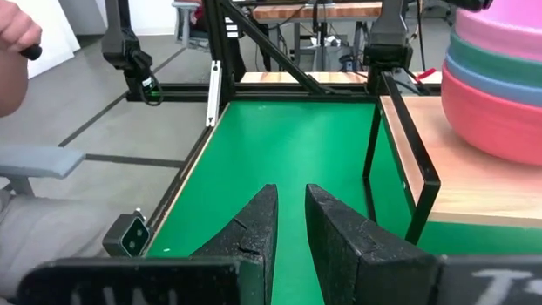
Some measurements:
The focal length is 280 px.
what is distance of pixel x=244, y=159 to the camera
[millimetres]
about 523 mm
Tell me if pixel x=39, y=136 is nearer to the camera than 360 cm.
yep
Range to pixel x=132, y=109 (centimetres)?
about 250.2 cm
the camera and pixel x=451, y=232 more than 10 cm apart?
yep
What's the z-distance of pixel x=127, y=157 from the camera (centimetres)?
about 192.1 cm
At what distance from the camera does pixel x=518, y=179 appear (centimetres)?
about 23.6 cm
